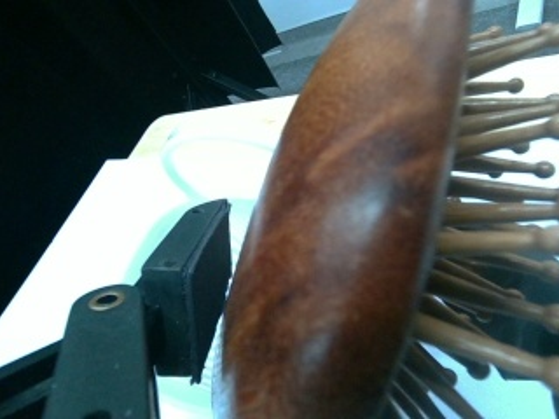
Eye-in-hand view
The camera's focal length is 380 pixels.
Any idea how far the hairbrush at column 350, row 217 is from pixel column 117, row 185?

458 millimetres.

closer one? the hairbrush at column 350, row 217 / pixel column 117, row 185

The hairbrush at column 350, row 217.

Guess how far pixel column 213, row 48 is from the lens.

1385 millimetres.

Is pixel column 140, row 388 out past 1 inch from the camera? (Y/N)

Y.

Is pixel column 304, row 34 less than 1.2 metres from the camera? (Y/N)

N.

